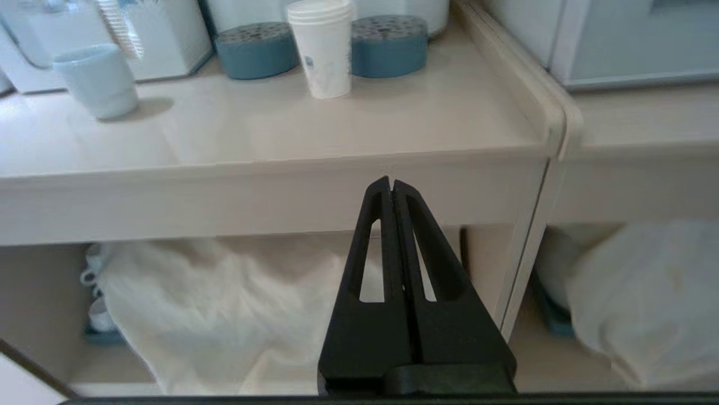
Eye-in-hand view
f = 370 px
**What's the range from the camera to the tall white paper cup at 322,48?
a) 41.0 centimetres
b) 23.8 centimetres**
a

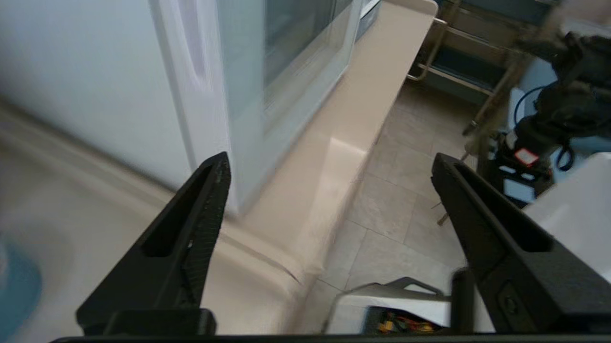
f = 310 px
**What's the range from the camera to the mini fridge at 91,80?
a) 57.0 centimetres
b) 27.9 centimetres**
b

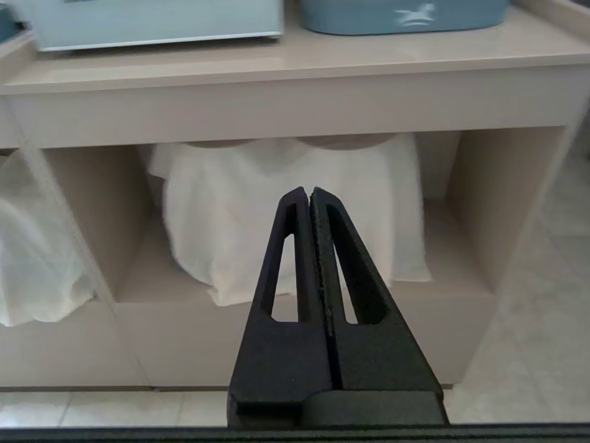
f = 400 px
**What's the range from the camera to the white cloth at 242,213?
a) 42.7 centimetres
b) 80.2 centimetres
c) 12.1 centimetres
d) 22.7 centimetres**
b

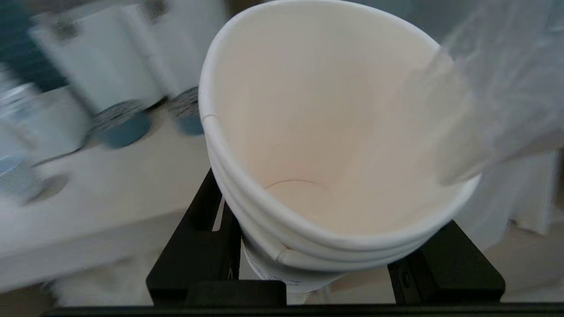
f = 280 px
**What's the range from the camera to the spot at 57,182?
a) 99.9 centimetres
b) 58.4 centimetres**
b

